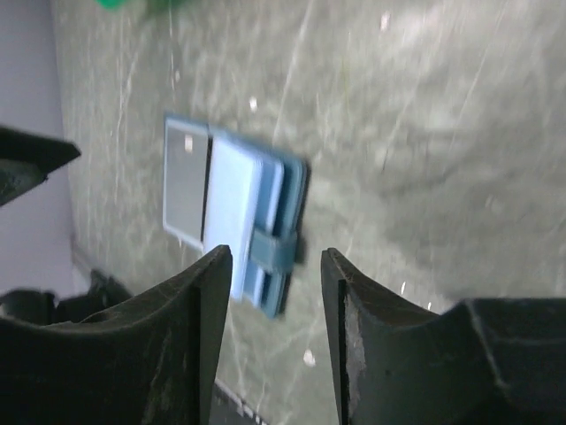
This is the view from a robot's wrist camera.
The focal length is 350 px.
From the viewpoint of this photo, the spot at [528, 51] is 11.1 cm away.
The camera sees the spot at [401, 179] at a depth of 15.0 cm.
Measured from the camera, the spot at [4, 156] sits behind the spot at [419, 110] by 11.0 cm.
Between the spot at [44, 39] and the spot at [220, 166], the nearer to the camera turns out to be the spot at [220, 166].
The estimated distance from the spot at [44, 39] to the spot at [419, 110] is 77.3 cm.
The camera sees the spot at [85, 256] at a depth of 66.1 cm.
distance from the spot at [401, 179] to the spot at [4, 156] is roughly 27.5 cm
